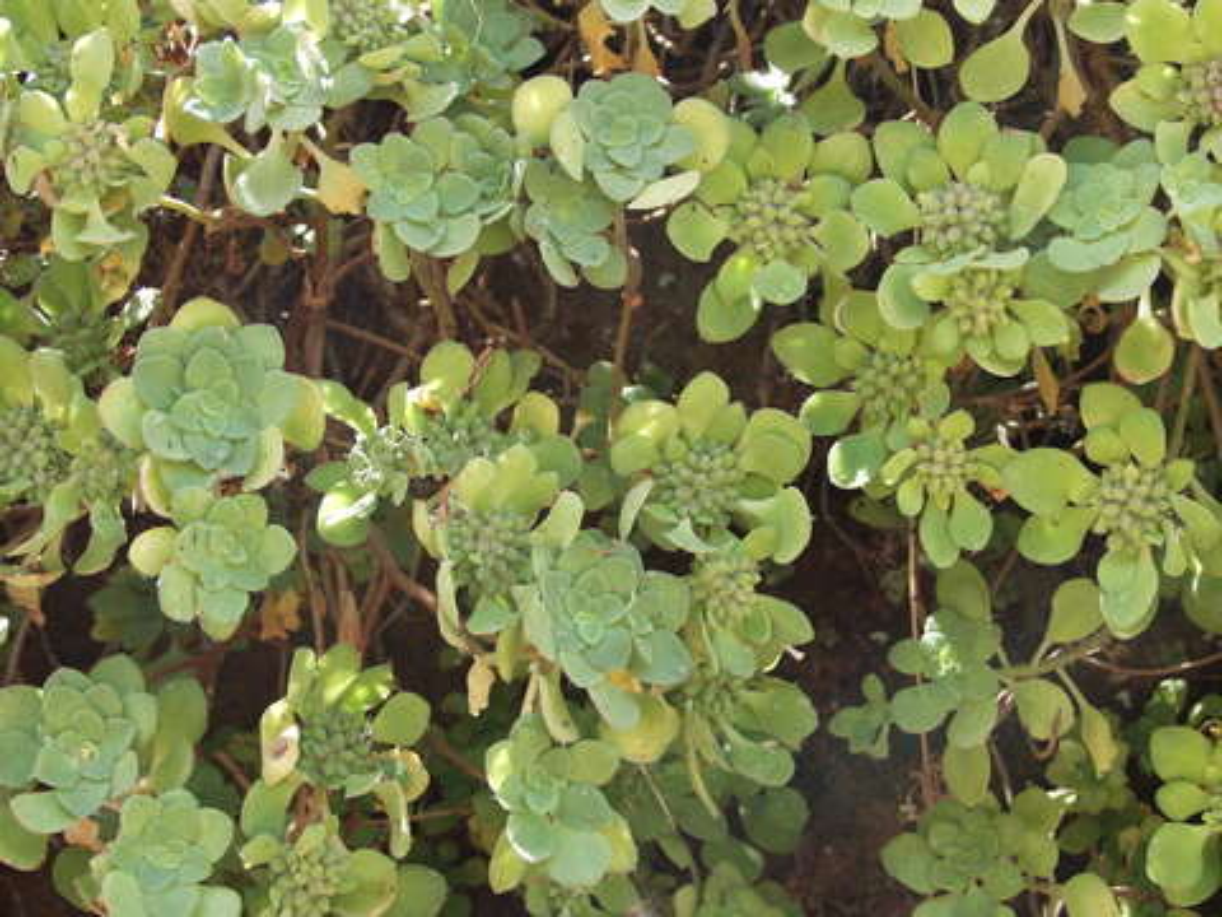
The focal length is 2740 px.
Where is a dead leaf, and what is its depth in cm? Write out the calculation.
Location: (337, 184)
Edges: (304, 138), (357, 212)
Apparent span = √((357 - 304)² + (212 - 138)²) = 91 px
Physical span ≈ 3.4 cm
Depth = focal length · physical span / apparent span = 2740 · 3.4 / 91 = 102.4 cm
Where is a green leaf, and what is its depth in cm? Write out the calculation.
Location: (263, 182)
Edges: (225, 182), (304, 179)
Apparent span = √((304 - 225)² + (182 - 179)²) = 79 px
Physical span ≈ 2.9 cm
Depth = focal length · physical span / apparent span = 2740 · 2.9 / 79 = 100.6 cm
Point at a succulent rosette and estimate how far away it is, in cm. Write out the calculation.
Location: (436, 434)
Edges: (311, 485), (540, 393)
Apparent span = √((540 - 311)² + (485 - 393)²) = 247 px
Physical span ≈ 9.4 cm
Depth = focal length · physical span / apparent span = 2740 · 9.4 / 247 = 104.3 cm
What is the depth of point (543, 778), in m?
1.003
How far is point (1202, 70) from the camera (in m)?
1.005
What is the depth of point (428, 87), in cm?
102.9
